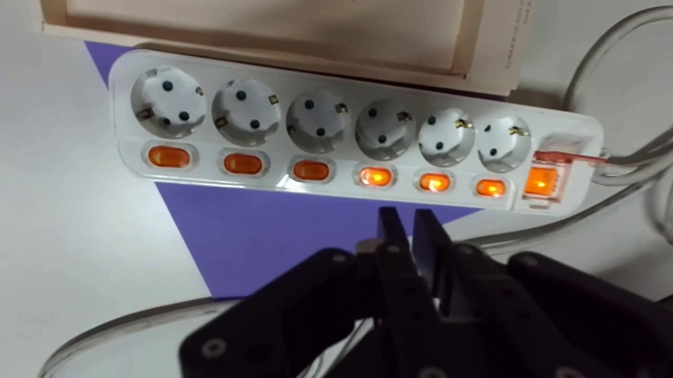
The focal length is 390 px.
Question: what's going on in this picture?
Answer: a black gripper hangs over a white power strip with orange switches, some of them lit, lying partly on a purple sheet beside a pale wooden tray.

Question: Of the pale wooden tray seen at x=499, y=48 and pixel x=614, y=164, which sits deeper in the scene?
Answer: pixel x=614, y=164

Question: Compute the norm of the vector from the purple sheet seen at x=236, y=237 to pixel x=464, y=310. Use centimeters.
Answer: 20.3 centimeters

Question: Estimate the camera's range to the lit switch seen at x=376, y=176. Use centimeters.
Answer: 24.9 centimeters

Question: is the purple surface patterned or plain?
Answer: plain, one solid colour

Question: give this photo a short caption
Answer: robot gripper above a power strip

